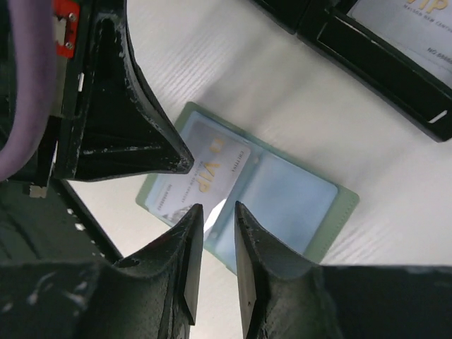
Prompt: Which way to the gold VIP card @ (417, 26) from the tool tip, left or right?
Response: Right

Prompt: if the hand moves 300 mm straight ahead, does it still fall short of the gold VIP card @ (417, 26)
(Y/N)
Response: N

